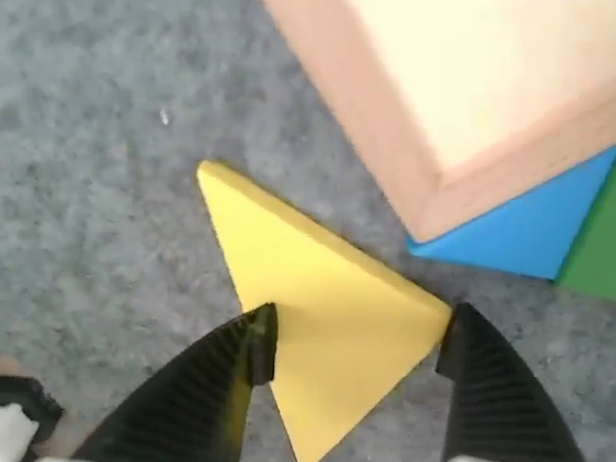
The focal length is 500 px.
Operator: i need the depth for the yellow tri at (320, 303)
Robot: Around 118 mm
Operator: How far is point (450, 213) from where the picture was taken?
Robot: Around 104 mm
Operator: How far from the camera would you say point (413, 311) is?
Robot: Around 115 mm
